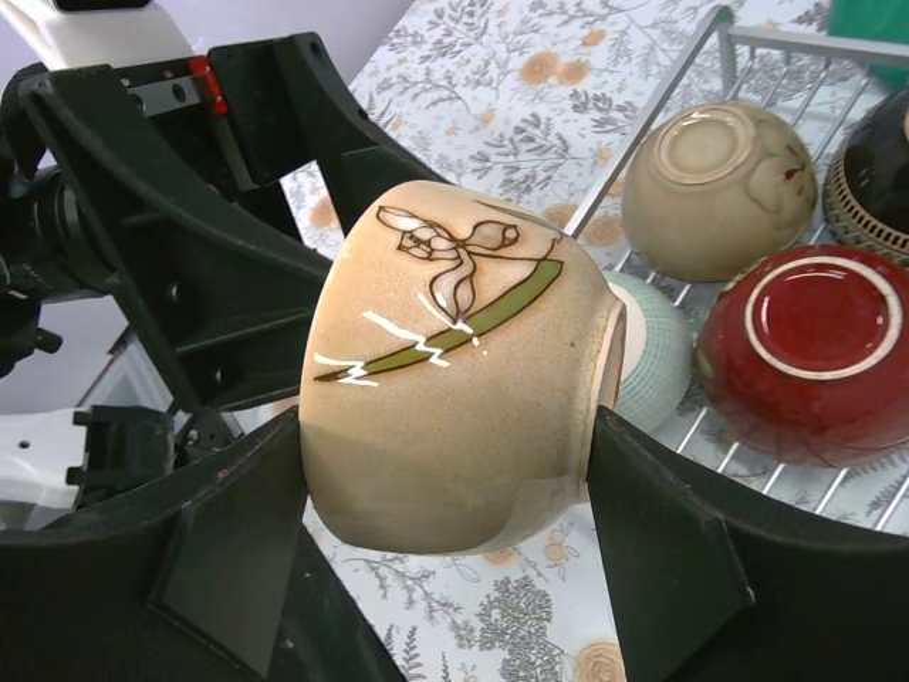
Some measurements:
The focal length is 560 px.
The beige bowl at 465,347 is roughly 69 millimeters across.
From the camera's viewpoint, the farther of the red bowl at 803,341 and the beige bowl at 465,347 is the red bowl.
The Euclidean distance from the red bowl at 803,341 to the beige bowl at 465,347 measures 194 millimeters.
